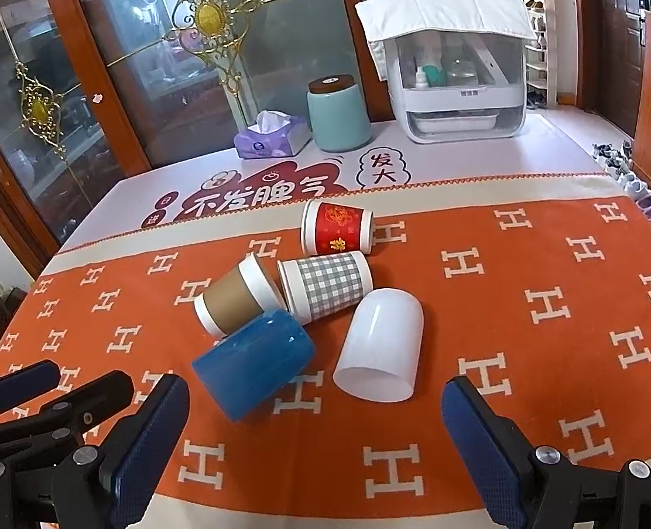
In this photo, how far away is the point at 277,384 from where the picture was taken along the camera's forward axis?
314 mm

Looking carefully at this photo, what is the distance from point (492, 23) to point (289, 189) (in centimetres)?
47.7

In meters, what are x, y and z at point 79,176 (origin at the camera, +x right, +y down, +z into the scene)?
(-0.848, -0.323, 1.007)

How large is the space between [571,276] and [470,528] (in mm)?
302

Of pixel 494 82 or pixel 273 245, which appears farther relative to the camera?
pixel 494 82

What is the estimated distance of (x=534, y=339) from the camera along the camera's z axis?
31.4 cm

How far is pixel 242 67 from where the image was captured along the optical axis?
757 millimetres

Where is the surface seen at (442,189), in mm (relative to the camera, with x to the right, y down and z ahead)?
(182, -118, 531)

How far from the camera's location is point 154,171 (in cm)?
89.5

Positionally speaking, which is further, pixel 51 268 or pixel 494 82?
pixel 51 268

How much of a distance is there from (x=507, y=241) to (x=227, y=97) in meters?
0.730

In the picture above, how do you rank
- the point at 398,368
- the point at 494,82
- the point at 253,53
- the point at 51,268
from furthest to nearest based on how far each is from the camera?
the point at 253,53 > the point at 51,268 > the point at 494,82 > the point at 398,368

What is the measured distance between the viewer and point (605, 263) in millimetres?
357

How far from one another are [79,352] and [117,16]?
2.623 feet

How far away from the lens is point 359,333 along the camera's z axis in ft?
1.003

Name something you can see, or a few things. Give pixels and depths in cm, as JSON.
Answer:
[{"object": "grey checked cup", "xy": [326, 285], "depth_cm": 35.5}, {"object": "blue plastic cup", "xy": [254, 370], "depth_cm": 30.6}, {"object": "cloth", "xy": [448, 12], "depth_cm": 47.0}, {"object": "purple tissue box", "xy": [272, 137], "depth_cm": 71.4}, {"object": "white plastic cup", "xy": [380, 347], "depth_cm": 28.6}, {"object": "teal canister", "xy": [338, 115], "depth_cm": 64.5}]

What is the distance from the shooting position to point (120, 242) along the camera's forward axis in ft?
2.096

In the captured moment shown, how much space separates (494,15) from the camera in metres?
0.460
